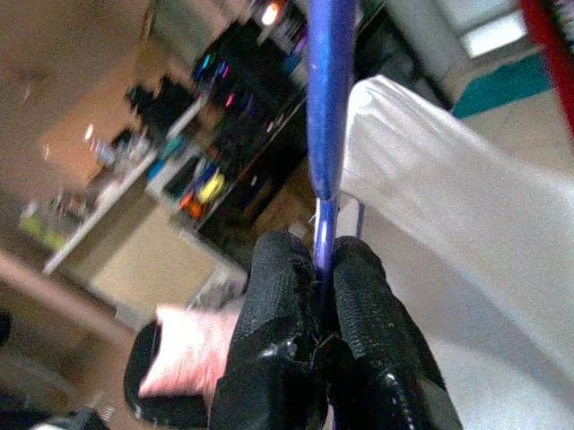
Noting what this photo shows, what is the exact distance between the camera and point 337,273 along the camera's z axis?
0.076 metres

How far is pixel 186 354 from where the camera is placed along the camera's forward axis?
90.4cm

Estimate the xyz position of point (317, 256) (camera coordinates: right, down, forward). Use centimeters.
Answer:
(0.7, 1.0, 7.9)

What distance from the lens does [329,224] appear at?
7.9cm

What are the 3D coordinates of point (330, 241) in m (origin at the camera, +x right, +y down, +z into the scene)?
(0.010, 0.006, 0.080)

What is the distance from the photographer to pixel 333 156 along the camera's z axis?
71mm

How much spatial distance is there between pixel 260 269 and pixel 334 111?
3.5cm

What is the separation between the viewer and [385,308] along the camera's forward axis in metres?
0.066

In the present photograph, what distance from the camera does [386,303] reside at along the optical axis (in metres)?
0.067

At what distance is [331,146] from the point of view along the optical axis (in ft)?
0.230

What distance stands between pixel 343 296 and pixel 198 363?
929 mm

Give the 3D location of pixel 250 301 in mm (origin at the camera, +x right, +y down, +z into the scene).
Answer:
(-7, 17, 68)

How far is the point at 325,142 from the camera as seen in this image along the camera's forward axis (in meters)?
0.070

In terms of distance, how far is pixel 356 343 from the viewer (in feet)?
0.201
